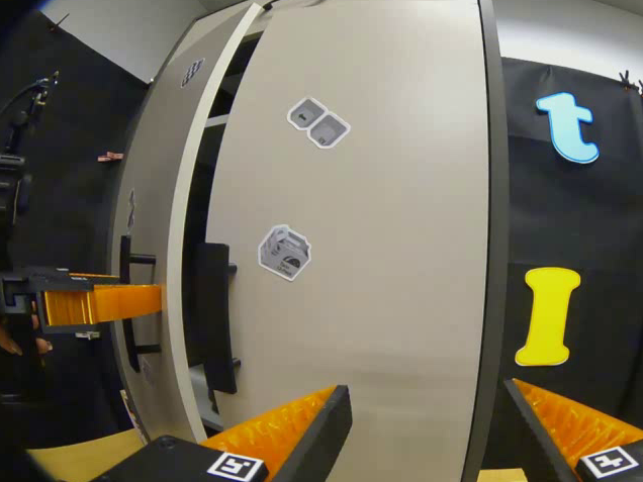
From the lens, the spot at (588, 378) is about 62.0cm away.
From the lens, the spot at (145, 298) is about 23.0cm away.
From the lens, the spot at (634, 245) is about 59.7cm away.
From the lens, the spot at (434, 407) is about 23.7cm away.
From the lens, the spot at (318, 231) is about 28.7cm away.
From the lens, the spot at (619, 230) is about 62.3cm away.
